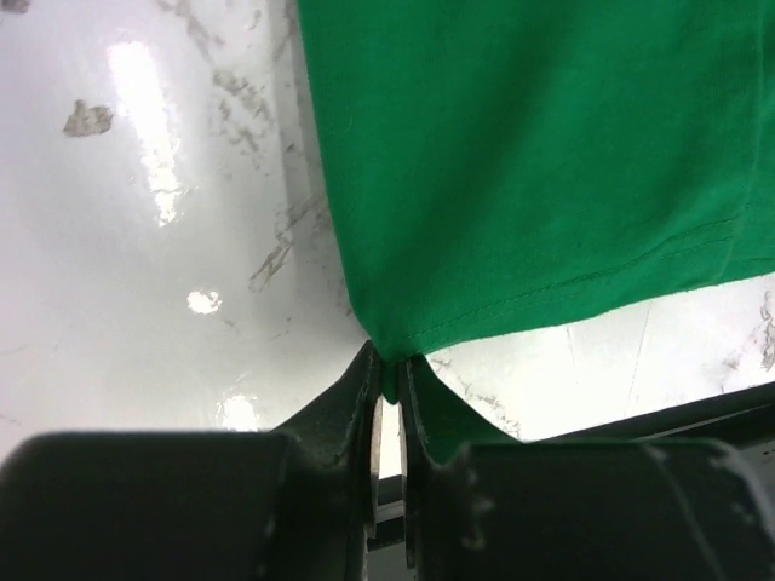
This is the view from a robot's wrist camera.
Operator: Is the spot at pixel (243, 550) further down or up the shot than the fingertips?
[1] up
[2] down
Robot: 2
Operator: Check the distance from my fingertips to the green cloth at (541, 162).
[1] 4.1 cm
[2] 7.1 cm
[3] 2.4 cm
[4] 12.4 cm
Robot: 2
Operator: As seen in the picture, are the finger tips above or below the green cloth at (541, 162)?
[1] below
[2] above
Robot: 1
